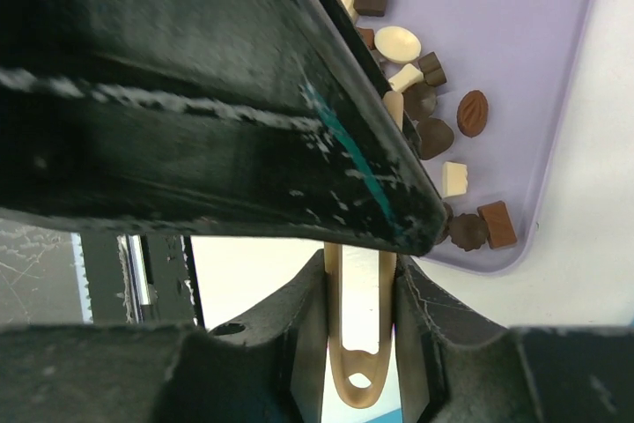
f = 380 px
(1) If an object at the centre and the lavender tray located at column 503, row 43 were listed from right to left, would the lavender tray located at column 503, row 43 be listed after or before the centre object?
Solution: before
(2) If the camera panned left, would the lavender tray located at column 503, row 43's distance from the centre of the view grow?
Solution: yes
